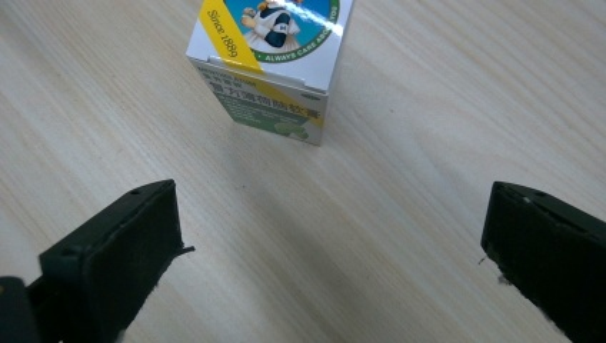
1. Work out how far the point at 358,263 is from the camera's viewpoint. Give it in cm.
That's 14.4 centimetres.
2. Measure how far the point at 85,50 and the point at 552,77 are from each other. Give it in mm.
Roughly 246 millimetres in a straight line.
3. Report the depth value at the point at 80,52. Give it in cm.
About 16.4 centimetres from the camera.
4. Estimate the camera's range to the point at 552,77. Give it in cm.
Close to 16.0 centimetres.
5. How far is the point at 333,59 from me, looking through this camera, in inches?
It's 3.7 inches away.
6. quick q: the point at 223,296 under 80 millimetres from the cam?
no
